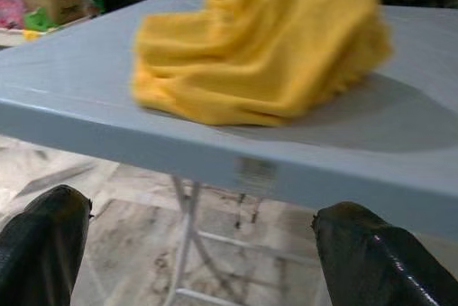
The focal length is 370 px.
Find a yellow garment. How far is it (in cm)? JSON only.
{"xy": [252, 59], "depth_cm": 32.4}
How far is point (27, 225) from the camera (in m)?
0.07
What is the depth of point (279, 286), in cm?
115.6
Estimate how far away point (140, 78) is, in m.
0.39
